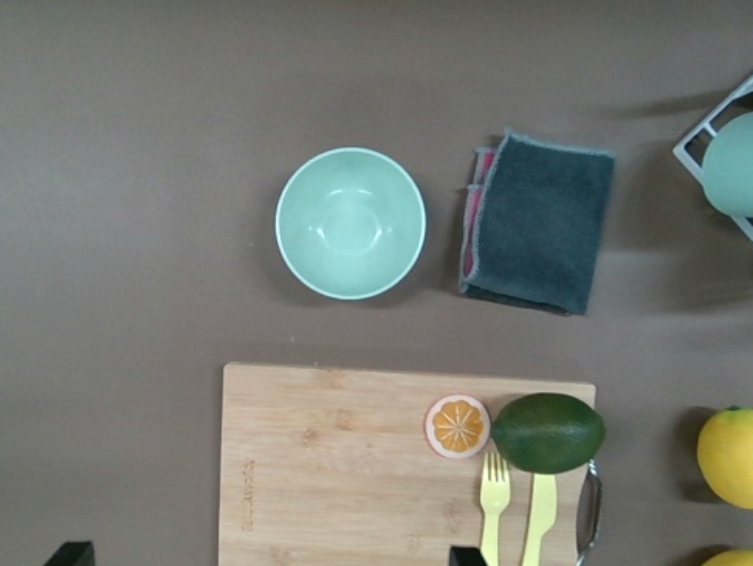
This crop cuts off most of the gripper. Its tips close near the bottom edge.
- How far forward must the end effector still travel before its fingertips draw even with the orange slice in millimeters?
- 357 mm.
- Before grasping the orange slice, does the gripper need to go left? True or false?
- False.
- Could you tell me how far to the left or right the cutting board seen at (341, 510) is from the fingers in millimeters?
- Right by 37 mm.
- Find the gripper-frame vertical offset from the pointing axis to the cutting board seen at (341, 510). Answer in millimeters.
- Down by 137 mm.
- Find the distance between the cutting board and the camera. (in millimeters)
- 545 mm.
